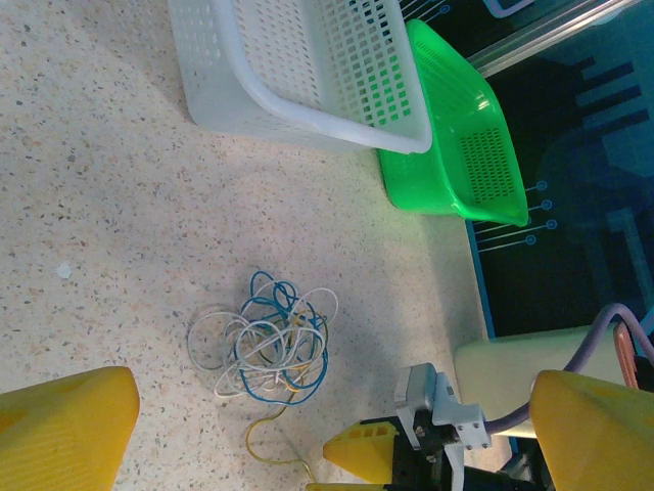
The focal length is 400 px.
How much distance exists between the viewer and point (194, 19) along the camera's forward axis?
0.273m

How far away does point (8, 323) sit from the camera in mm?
203

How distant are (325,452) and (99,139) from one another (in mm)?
288

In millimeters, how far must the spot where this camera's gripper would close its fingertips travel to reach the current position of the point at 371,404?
342

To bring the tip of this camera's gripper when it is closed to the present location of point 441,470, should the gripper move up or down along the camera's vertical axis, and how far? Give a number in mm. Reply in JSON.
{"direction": "down", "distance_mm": 112}

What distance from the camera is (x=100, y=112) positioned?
0.265 m

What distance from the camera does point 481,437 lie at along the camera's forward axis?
219mm

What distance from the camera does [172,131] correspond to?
304 mm

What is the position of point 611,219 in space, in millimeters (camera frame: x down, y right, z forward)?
(-42, 464, 642)

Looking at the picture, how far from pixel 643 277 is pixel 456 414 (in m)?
0.564

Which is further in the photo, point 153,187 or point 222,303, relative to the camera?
point 222,303

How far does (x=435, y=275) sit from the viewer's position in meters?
0.590

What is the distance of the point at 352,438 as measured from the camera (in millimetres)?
317

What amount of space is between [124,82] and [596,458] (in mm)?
327

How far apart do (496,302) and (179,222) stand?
0.637m

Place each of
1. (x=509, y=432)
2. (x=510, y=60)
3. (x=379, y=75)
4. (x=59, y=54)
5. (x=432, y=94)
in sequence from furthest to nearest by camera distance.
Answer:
(x=510, y=60), (x=432, y=94), (x=509, y=432), (x=379, y=75), (x=59, y=54)

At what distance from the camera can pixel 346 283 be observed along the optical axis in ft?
1.387

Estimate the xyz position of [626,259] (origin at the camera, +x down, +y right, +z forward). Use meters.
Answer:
(0.023, 0.475, 0.623)

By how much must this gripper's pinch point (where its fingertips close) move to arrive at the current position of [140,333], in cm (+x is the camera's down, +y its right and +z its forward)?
(2.2, -12.0, 15.8)

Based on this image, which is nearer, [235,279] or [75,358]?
[75,358]

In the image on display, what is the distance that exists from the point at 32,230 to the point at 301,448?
0.822 ft

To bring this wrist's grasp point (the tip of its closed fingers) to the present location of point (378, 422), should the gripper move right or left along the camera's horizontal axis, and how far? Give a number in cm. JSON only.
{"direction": "right", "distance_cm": 4.0}

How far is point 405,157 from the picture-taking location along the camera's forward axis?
1.610ft

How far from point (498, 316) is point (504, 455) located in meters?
0.236

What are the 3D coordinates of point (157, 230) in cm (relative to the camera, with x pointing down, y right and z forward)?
(-1.0, -11.8, 27.7)

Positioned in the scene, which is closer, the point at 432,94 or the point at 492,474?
the point at 492,474

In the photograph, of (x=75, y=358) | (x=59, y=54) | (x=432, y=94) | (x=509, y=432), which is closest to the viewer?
(x=75, y=358)
